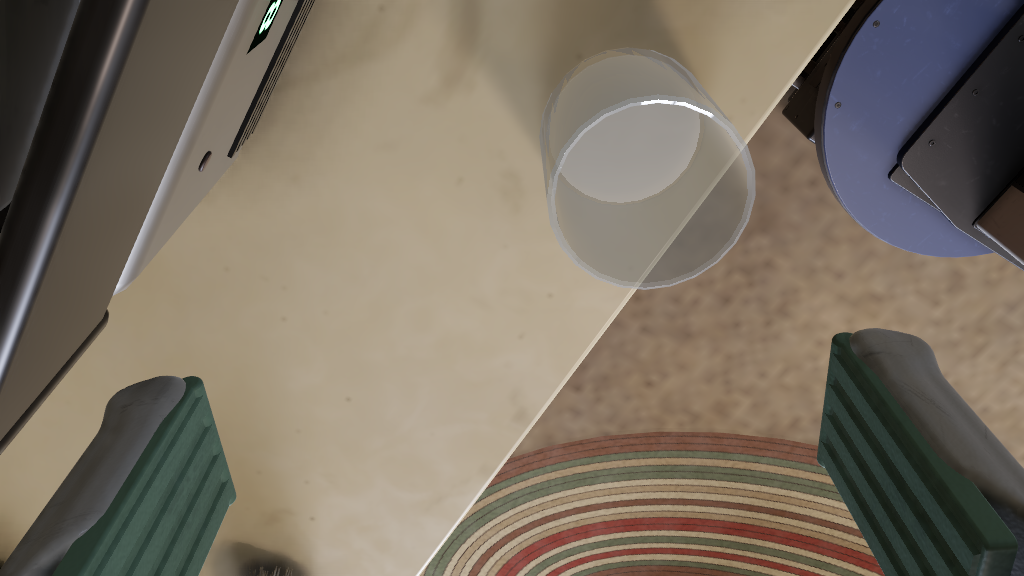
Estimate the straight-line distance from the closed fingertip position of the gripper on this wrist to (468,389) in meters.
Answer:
0.334

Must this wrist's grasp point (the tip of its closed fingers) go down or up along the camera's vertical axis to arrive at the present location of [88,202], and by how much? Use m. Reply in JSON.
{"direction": "up", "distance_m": 0.037}

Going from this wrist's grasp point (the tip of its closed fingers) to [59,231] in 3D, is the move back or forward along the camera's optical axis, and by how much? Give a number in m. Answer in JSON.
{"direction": "forward", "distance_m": 0.025}

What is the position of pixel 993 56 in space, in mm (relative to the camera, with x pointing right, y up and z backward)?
(592, 285, -1031)

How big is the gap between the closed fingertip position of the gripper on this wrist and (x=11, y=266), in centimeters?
10.3

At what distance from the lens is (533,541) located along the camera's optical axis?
175.0cm

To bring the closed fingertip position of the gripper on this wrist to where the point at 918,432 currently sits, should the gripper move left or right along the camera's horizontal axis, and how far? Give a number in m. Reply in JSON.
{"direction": "right", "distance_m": 0.050}

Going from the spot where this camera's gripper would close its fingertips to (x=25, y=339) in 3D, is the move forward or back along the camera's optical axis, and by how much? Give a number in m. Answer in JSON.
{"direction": "forward", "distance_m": 0.041}

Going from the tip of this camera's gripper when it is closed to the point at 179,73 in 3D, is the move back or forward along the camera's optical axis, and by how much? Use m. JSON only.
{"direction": "forward", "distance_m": 0.053}

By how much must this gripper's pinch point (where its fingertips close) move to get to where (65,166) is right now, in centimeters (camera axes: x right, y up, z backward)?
(-8.2, 4.2, -1.6)

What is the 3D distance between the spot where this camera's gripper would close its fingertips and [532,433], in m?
1.507

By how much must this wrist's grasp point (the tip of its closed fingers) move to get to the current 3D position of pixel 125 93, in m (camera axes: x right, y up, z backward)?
(-0.073, 0.056, -0.020)

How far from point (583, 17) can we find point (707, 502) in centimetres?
148.9

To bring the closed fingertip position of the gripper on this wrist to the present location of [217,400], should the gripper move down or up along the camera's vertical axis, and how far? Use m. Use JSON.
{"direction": "down", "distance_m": 0.042}

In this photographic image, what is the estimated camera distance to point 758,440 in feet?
5.347

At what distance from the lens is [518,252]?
1.397ft

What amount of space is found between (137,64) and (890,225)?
1.163 metres

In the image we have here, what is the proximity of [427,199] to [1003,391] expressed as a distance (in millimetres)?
1538

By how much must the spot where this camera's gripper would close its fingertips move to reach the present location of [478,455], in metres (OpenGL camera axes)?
(-0.021, -0.077, -0.353)

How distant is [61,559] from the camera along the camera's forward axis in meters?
0.098
